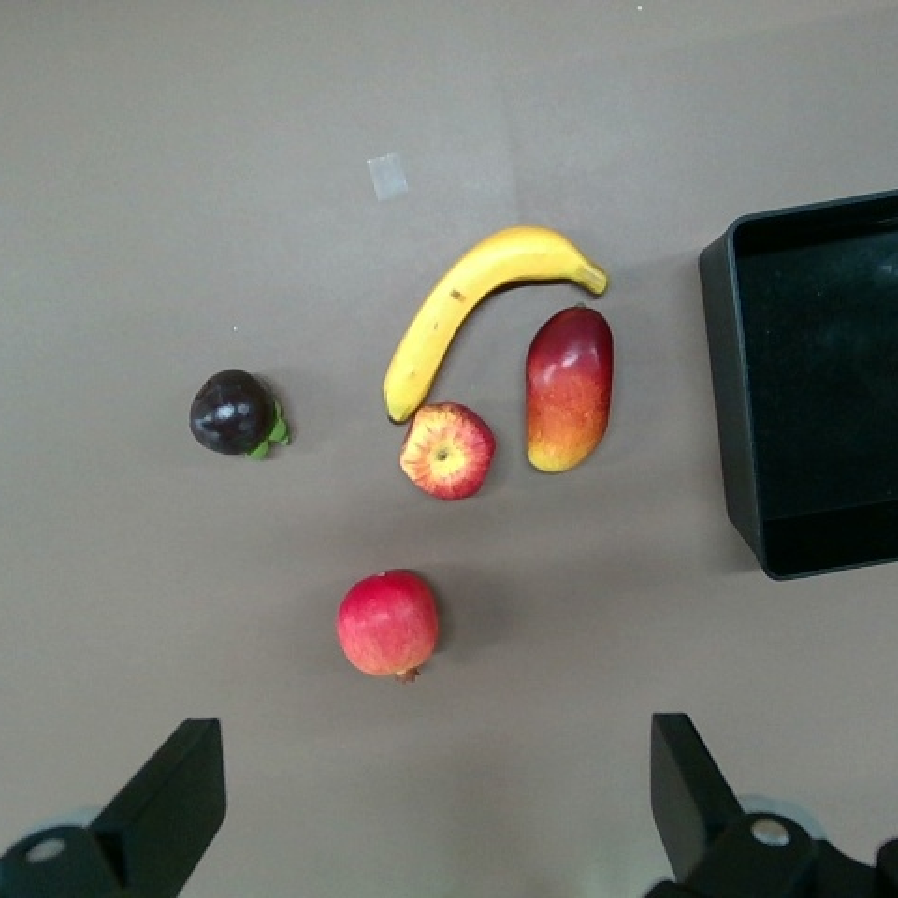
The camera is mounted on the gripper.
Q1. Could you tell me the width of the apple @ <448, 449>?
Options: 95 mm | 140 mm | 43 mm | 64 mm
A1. 64 mm

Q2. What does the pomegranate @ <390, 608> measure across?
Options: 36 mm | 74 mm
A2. 74 mm

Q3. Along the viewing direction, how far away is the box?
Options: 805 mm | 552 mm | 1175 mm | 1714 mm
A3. 552 mm

